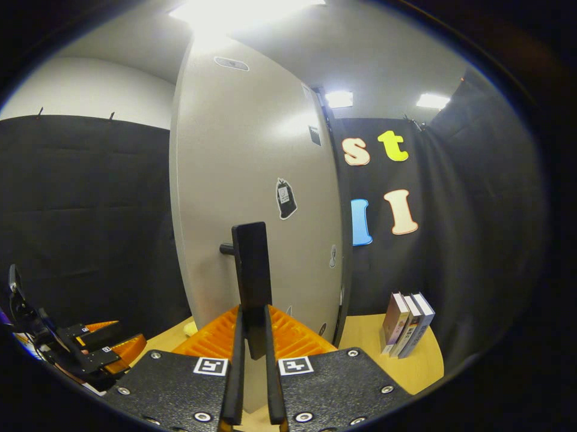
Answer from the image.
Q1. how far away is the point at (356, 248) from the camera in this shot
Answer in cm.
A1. approx. 104.5 centimeters

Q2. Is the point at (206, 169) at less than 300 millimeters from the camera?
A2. yes

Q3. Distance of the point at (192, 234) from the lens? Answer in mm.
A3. approx. 126 millimeters

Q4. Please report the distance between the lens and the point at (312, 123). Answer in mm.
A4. approx. 349 millimeters

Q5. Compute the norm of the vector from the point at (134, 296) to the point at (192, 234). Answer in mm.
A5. approx. 1211 millimeters

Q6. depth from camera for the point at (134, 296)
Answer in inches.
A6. approx. 31.2 inches

